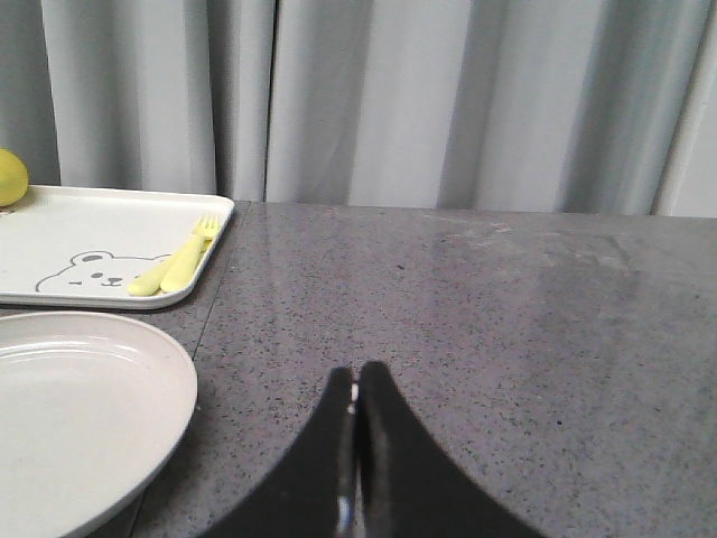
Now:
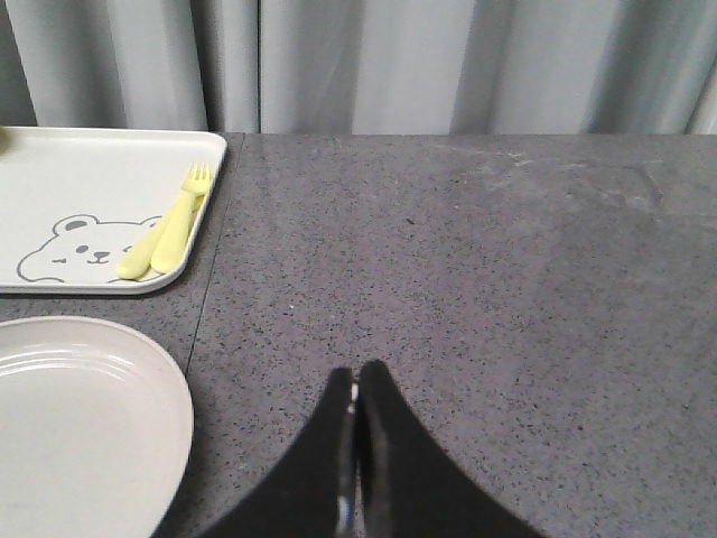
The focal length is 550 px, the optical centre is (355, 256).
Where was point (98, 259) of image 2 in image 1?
[111, 283]
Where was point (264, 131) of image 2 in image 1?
[269, 200]
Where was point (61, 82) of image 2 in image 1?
[89, 150]
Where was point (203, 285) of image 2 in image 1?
[207, 305]
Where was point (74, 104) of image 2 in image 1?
[97, 171]
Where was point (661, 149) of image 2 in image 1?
[628, 225]
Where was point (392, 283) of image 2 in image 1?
[383, 310]
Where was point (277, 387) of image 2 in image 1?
[274, 382]
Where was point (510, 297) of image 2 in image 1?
[492, 324]
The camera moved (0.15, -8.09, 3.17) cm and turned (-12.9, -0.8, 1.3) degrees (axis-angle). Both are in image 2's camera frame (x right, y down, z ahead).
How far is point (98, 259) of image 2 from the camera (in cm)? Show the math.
Same point in image 1: (111, 283)
Lens distortion: small
With the camera's turn undone = (111, 283) rotated by (12.9, 0.8, -1.3) degrees = (116, 164)
Parallax in y = 164 − 259 = -95 px
Pixels from centre = 164 − 256 = -92 px
Depth = (focal length × move down − pixels from centre × move ahead) ÷ parallax = (550 × (-8.09) − (-92) × 3.17) ÷ (-95) = (-4449.5 − (-291.64)) ÷ (-95) = -4157.86 ÷ (-95) = 43.8 cm
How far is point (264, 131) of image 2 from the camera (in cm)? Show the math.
Same point in image 1: (269, 200)
Lens distortion: small
With the camera's turn undone = (269, 200) rotated by (12.9, 0.8, -1.3) degrees = (270, 72)
Parallax in y = 72 − 131 = -59 px
Pixels from centre = 72 − 256 = -184 px
Depth = (focal length × move down − pixels from centre × move ahead) ÷ parallax = (550 × (-8.09) − (-184) × 3.17) ÷ (-59) = (-4449.5 − (-583.28)) ÷ (-59) = -3866.22 ÷ (-59) = 65.5 cm
